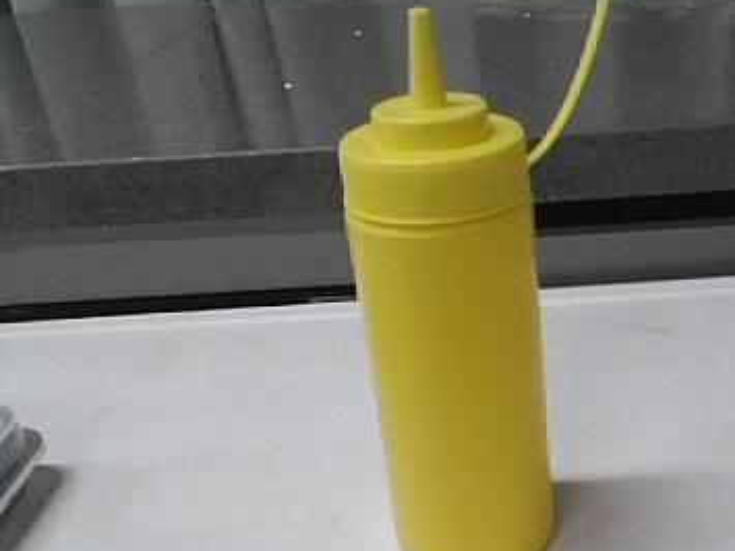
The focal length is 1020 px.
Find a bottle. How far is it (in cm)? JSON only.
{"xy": [437, 183], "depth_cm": 31.9}
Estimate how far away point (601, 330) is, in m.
0.579
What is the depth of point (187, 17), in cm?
102.6
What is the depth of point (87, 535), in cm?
43.9
